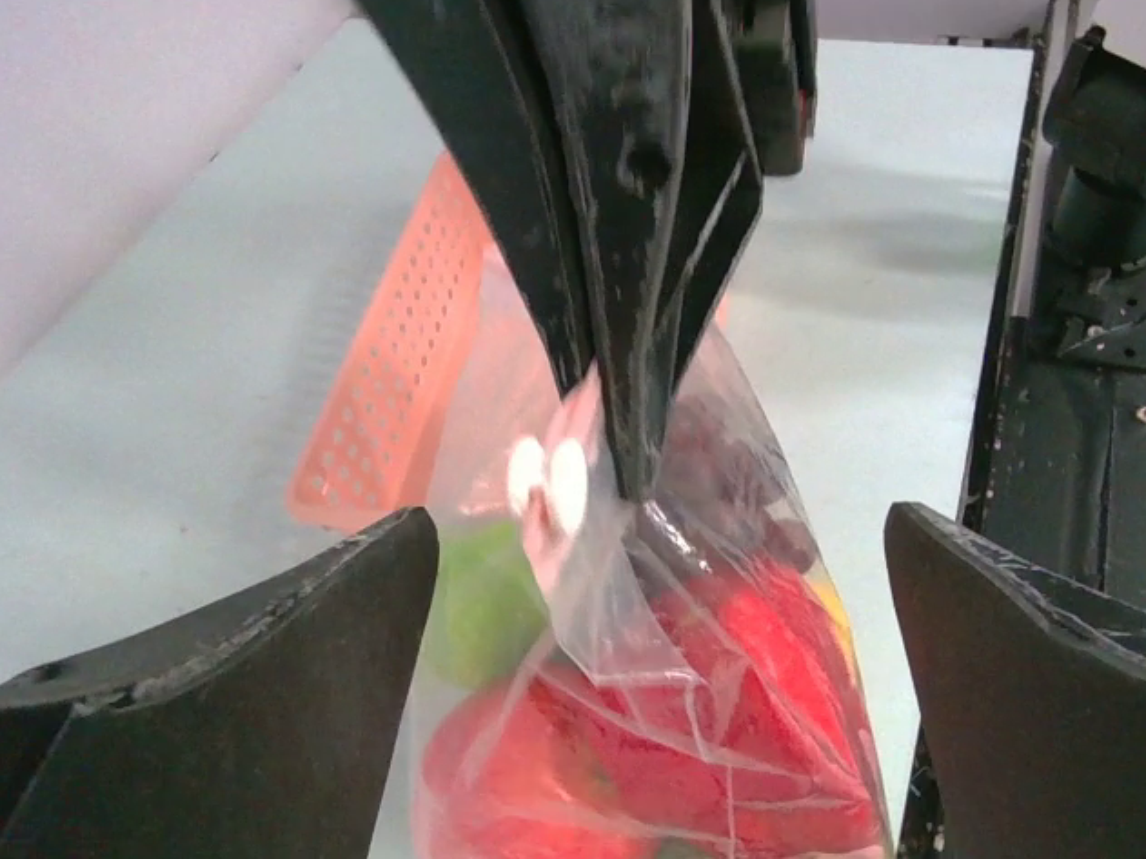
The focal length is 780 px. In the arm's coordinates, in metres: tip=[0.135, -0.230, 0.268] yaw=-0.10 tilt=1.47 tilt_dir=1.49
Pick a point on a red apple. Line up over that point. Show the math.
Red apple: pixel (727, 750)
Where the gripper would land: (688, 606)
Offset right in the image: about 0.006 m
Offset up in the image: about -0.029 m
Image right, in the arm's axes = (cos(yaw), sin(yaw)) = (cos(-0.10), sin(-0.10)) = (0.995, -0.100)
Image up, in the arm's axes = (-sin(yaw), cos(yaw)) = (0.100, 0.995)
Move = offset right * image right + offset up * image up = 0.006 * (0.995, -0.100) + (-0.029) * (0.100, 0.995) = (0.003, -0.029) m
Goal = tip + move = (0.135, -0.230) + (0.003, -0.029) = (0.138, -0.259) m
Distance to move = sqrt(0.003^2 + (-0.029)^2) = 0.029 m
Lined up before moving (within 0.02 m)? 0.029 >= 0.02, so no
